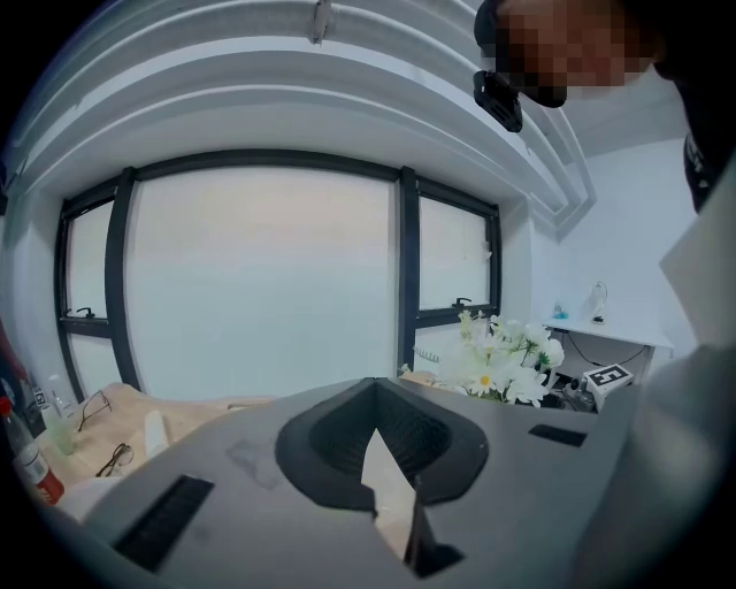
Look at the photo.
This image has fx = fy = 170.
I need to know which is nearer the camera, pixel <453, 226> or pixel <298, 215>.
Answer: pixel <298, 215>
Give me the range from the camera to pixel <395, 212>. I need it in centimeters.
Answer: 93.1
Does pixel <390, 249> lie farther from the camera than pixel <488, 247>?
Answer: no
Depth of pixel <469, 239> from the viewer (centimeters)?
Answer: 111.7
Range to pixel <396, 145> (centimeters)?
Answer: 66.6
Could you tell me how far apart pixel <396, 145> and pixel <390, 249> really are (centimeters)?
Answer: 52.5
Measure pixel <469, 239> to pixel <488, 247>, straight line. I need it in centimeters.
Answer: 24.2
